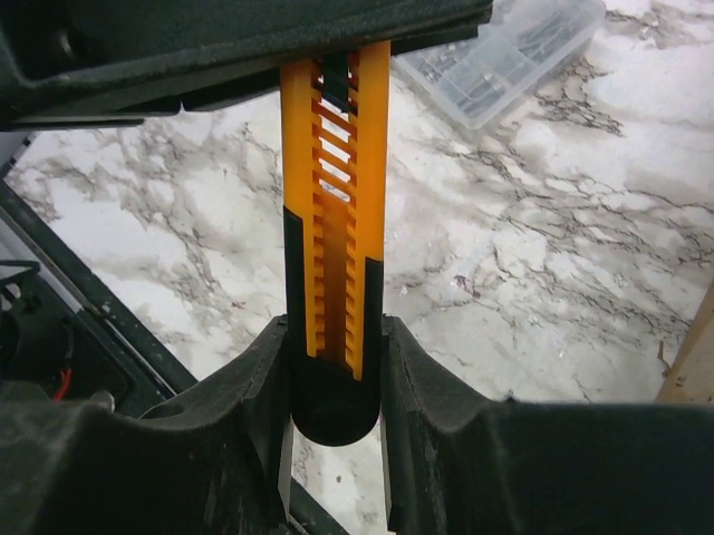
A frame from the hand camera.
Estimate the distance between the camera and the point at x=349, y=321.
approximately 11.1 cm
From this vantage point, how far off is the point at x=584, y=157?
approximately 34.6 cm
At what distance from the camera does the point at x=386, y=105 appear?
approximately 9.3 cm
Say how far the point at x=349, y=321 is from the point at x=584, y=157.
approximately 31.4 cm
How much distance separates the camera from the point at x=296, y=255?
approximately 10.4 cm
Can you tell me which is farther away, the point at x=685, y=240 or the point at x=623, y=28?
the point at x=623, y=28
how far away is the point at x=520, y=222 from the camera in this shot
approximately 34.8 cm
